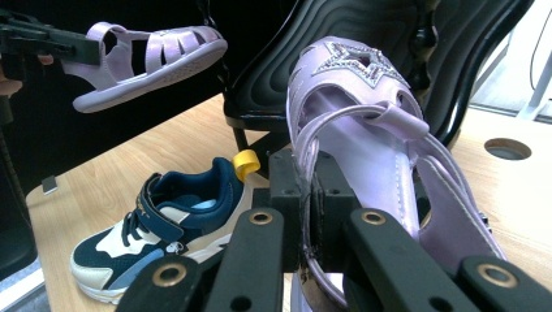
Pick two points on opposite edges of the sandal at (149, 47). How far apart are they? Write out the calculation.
True span ≈ 14.4 cm
Opposite edges: (76, 75), (207, 27)
Span in pixels = √((207 - 76)² + (75 - 27)²) = 140 px
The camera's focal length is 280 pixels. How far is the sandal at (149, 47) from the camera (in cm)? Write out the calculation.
Depth = focal length × true span / span in pixels = 280 × 14.4 / 140 = 28.8 cm
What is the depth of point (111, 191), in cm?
44.6
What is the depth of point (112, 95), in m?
0.29
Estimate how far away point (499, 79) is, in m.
1.71
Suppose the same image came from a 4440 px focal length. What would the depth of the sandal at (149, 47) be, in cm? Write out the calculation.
Depth = focal length × true span / span in pixels = 4440 × 14.4 / 140 = 456.7 cm
